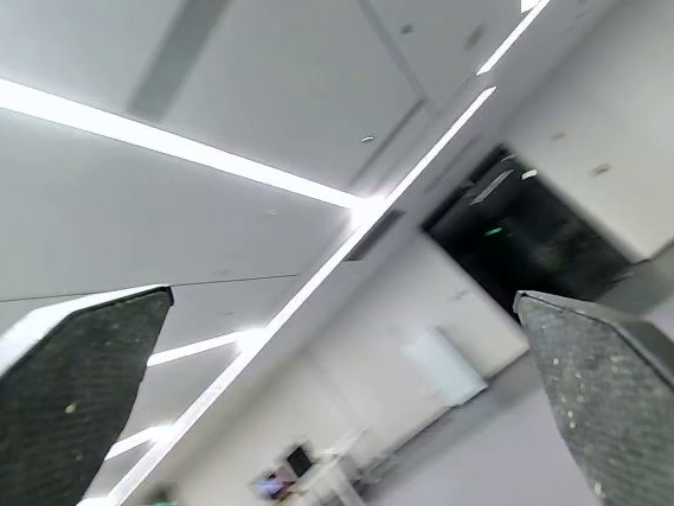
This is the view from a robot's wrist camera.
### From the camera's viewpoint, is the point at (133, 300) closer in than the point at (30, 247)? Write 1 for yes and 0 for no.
1

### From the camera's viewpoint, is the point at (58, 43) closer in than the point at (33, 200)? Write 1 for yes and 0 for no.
1

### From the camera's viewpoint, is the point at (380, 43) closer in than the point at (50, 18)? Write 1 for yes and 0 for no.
0

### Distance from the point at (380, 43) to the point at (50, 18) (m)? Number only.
1.62

